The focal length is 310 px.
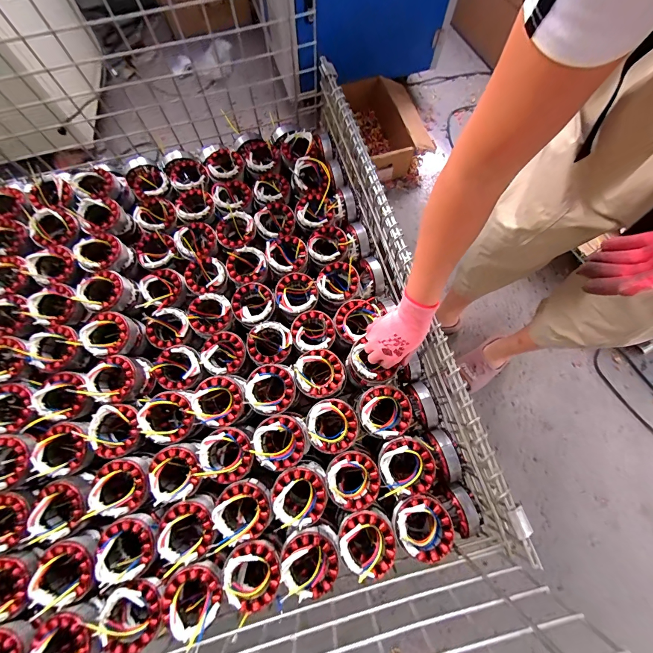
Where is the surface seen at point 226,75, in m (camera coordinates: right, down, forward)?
(-0.206, -0.512, 0.639)

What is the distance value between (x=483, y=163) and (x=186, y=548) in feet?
2.14

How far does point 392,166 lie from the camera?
3.584 ft

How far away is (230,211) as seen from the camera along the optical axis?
2.277 ft

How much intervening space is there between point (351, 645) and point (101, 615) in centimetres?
36.3

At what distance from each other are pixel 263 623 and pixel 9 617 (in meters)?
0.38

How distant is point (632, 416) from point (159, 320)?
1.31 meters

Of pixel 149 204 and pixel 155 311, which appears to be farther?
pixel 149 204

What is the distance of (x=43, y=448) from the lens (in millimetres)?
515

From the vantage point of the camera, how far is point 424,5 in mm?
989

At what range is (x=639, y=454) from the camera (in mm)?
900

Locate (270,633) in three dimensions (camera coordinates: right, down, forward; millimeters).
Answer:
(-73, 397, 398)

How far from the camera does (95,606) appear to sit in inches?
18.35

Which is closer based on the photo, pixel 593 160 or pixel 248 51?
pixel 593 160

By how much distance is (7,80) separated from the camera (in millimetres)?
548

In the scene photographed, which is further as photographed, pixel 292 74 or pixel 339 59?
pixel 339 59

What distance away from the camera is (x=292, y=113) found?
2.494ft

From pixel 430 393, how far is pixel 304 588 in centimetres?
35.5

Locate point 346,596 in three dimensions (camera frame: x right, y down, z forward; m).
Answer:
(0.027, 0.372, 0.428)

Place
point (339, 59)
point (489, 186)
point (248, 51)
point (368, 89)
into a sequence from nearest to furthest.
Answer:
point (489, 186)
point (248, 51)
point (339, 59)
point (368, 89)

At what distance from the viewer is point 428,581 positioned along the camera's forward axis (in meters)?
0.42

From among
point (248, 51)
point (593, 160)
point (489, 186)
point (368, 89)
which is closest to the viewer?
point (489, 186)

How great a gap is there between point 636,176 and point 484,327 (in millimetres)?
632
